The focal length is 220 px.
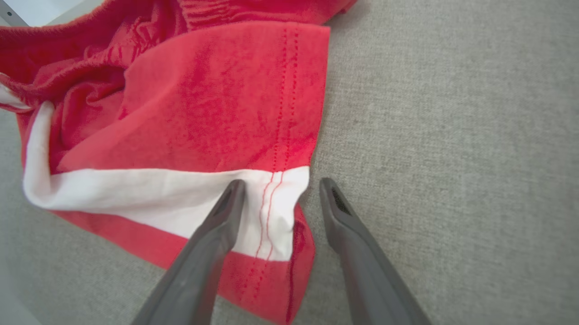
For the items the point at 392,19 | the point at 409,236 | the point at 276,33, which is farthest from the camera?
the point at 392,19

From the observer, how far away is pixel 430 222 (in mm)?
81

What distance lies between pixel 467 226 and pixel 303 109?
0.271 feet

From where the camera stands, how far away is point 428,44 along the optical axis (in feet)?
0.40

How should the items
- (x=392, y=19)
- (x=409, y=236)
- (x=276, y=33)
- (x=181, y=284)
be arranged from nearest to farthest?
(x=181, y=284), (x=409, y=236), (x=276, y=33), (x=392, y=19)

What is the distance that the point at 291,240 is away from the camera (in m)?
0.09

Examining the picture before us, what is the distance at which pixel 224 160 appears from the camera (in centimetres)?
11.1

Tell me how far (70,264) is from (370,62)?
0.20 meters

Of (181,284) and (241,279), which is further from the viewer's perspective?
(241,279)

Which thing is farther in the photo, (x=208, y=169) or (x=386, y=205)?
(x=208, y=169)

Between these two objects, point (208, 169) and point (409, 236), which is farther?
point (208, 169)

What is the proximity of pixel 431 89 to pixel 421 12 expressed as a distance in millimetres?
65

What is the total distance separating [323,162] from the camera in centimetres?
10.3

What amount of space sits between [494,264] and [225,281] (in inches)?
3.98

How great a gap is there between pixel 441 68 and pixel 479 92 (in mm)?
21

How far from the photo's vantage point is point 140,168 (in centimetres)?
10.5

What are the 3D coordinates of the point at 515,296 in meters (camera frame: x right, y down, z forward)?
(0.073, 0.043, 0.065)

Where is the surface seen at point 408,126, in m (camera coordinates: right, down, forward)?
(0.053, -0.016, 0.101)

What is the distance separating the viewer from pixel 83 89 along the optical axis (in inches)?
6.10

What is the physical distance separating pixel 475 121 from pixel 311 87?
0.242 ft

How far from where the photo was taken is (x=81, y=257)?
110 mm

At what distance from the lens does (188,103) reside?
0.348ft

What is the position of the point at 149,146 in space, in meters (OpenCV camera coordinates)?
(-0.066, -0.007, 0.105)
